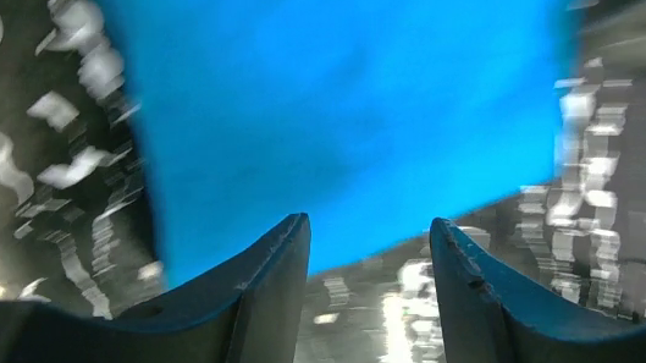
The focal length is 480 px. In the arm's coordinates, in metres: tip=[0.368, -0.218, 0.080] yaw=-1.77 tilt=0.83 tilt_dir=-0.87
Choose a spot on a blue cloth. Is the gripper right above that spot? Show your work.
Blue cloth: pixel (347, 43)
Going straight down, the gripper lands at: (287, 184)
Error right in the picture ≈ 0.022 m
Error up in the picture ≈ 0.058 m
Picture right, in the arm's axes = (cos(yaw), sin(yaw)) = (cos(-1.77), sin(-1.77)) = (-0.198, -0.980)
Picture up, in the arm's axes = (-sin(yaw), cos(yaw)) = (0.980, -0.198)
Move = error right * picture right + error up * picture up = 0.022 * (-0.198, -0.980) + 0.058 * (0.980, -0.198) = (0.052, -0.033) m
New position = tip + move = (0.368, -0.218) + (0.052, -0.033) = (0.420, -0.251) m
Length of the move = sqrt(0.052^2 + (-0.033)^2) = 0.062 m
Lined up (within 0.02 m)? 0.062 >= 0.02, so no
